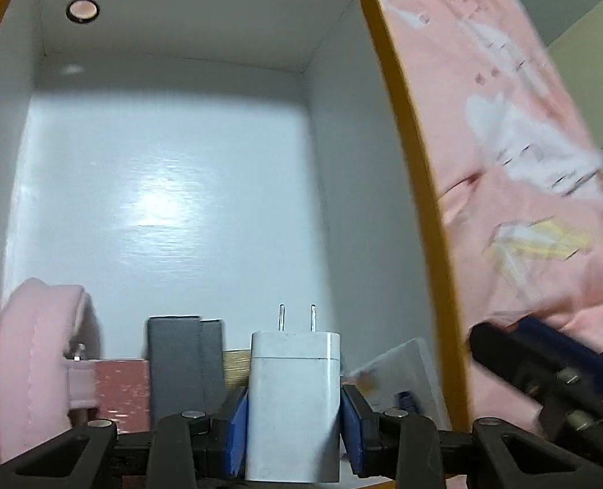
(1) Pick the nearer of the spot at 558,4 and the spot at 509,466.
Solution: The nearer one is the spot at 509,466.
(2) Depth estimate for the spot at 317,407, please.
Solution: Depth: 12.8 cm.
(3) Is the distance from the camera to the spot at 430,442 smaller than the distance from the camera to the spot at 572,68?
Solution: Yes.
